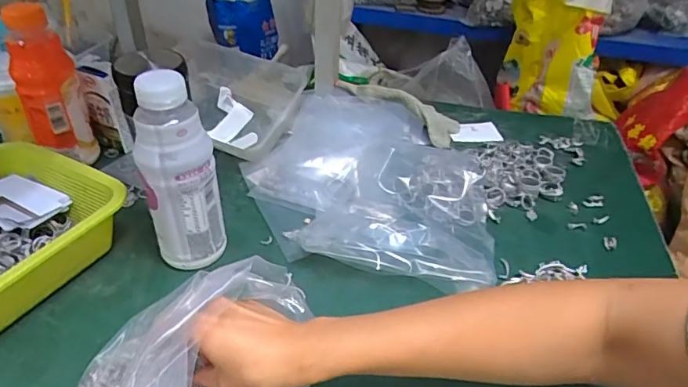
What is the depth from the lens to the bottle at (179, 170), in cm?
45.4
